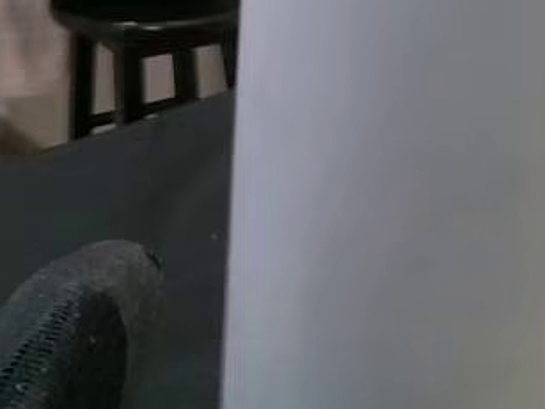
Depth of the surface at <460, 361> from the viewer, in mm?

61 millimetres

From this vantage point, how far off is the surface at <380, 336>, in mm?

61 millimetres

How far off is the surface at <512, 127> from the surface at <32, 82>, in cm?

104 centimetres

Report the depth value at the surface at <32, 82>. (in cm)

101 centimetres

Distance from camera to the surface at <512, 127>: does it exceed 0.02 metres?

yes

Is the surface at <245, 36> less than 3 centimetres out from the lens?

no

